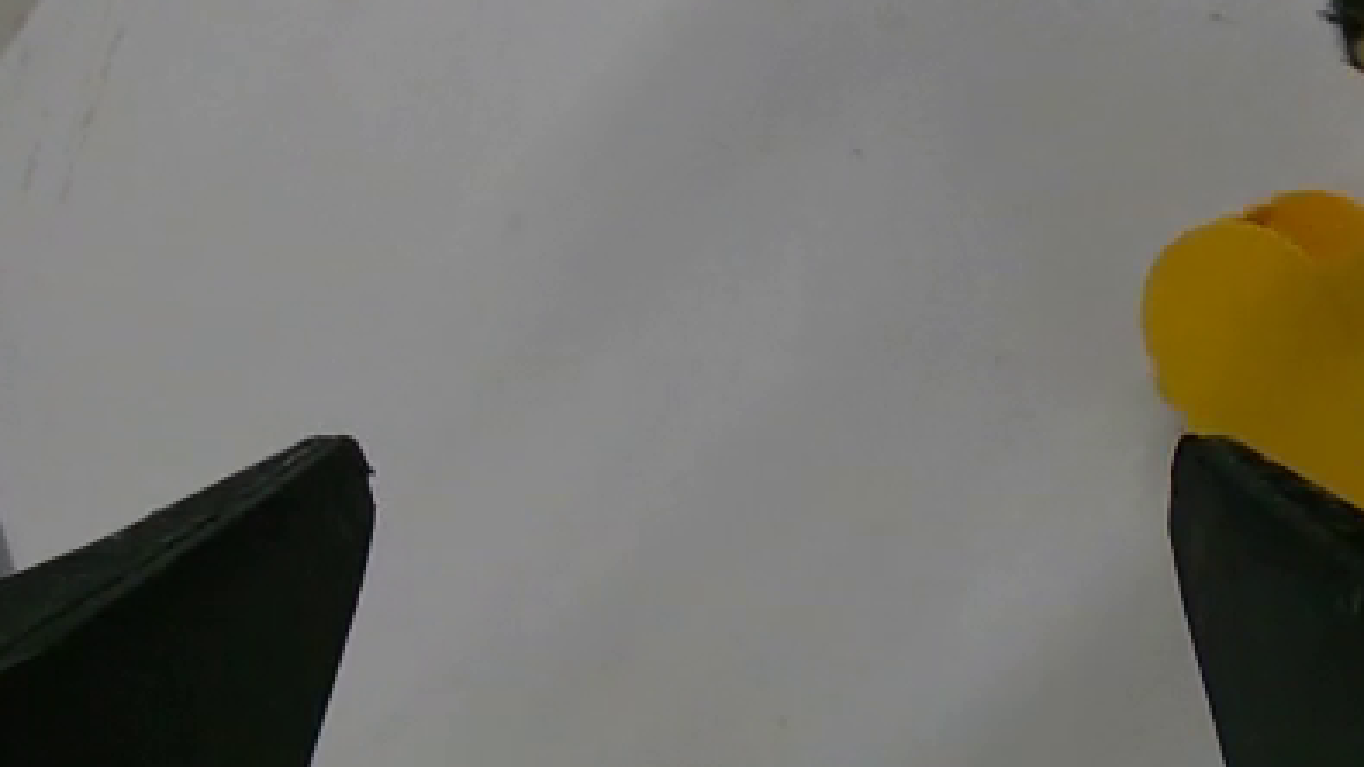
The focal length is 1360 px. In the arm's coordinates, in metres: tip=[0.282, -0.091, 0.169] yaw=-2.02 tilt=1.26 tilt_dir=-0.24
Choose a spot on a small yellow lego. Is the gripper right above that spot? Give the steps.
Small yellow lego: pixel (1303, 336)
Going straight down, the gripper lands at: (1200, 592)
Offset right in the image ≈ 0.035 m
Offset up in the image ≈ 0.039 m
Image right, in the arm's axes = (cos(yaw), sin(yaw)) = (cos(-2.02), sin(-2.02)) = (-0.434, -0.901)
Image up, in the arm's axes = (-sin(yaw), cos(yaw)) = (0.901, -0.434)
Move = offset right × image right + offset up × image up = 0.035 × (-0.434, -0.901) + 0.039 × (0.901, -0.434) = (0.020, -0.048) m
Goal = tip + move = (0.282, -0.091) + (0.020, -0.048) = (0.302, -0.139) m
Distance to move = √(0.020² + (-0.048)²) = 0.052 m
Lined up (within 0.02 m)? 0.052 ≥ 0.02, so no
